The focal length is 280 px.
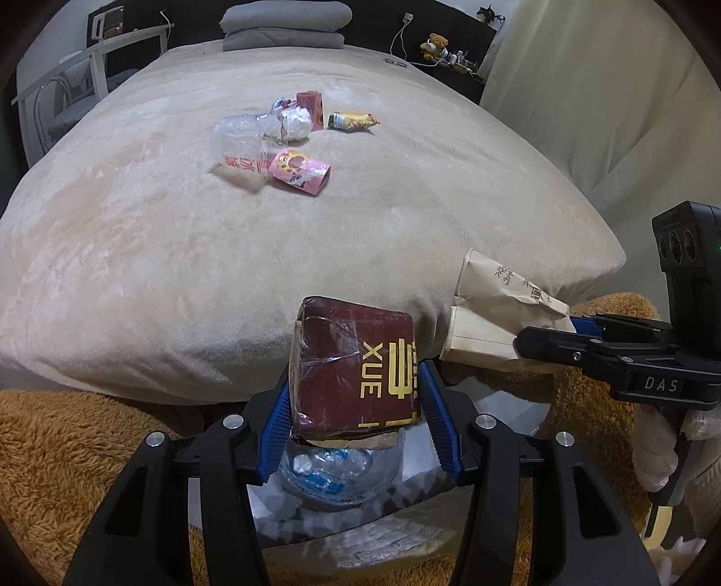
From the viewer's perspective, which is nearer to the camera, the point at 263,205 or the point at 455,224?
the point at 263,205

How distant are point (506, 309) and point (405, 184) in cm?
24.2

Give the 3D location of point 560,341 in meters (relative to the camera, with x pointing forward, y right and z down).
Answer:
(0.125, 0.110, 0.022)

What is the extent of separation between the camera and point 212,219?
0.237 metres

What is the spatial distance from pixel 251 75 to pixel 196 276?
620 millimetres

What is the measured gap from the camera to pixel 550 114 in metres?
1.052

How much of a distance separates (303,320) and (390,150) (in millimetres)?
347

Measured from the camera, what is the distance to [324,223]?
26.9 centimetres

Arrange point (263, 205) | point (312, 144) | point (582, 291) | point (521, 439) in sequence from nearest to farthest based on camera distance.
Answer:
point (521, 439) < point (263, 205) < point (312, 144) < point (582, 291)

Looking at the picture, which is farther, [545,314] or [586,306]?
[586,306]

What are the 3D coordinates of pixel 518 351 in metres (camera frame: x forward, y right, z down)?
(0.149, 0.095, 0.031)

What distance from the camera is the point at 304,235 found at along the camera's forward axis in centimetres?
25.6

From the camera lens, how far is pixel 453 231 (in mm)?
314

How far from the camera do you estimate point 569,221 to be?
18.38 inches

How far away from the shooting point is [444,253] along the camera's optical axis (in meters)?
0.291

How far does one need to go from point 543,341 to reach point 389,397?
9.8cm

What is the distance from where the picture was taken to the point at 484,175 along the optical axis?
1.430 ft

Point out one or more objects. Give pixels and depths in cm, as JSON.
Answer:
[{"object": "bed", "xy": [270, 252], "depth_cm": 23.7}, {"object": "trash bag", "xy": [338, 473], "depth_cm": 52.9}, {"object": "maroon packet", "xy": [355, 369], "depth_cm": 10.1}]
